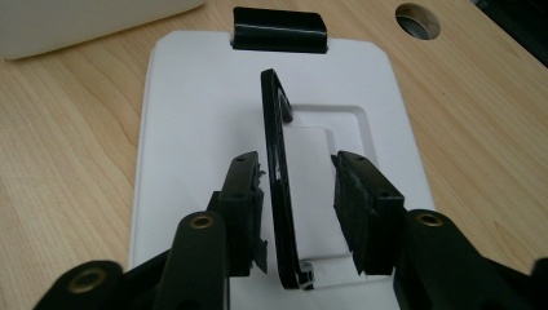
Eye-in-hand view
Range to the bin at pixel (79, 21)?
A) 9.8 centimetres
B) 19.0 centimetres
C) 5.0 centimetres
B) 19.0 centimetres
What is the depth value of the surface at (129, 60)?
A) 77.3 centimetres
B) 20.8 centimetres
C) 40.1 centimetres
B) 20.8 centimetres
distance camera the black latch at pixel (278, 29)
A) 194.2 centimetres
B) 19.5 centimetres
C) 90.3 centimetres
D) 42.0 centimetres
B) 19.5 centimetres
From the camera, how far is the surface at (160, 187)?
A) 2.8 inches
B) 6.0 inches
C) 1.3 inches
B) 6.0 inches
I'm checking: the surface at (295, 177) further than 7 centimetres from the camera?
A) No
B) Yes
B) Yes
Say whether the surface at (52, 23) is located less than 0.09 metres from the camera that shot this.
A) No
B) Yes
A) No
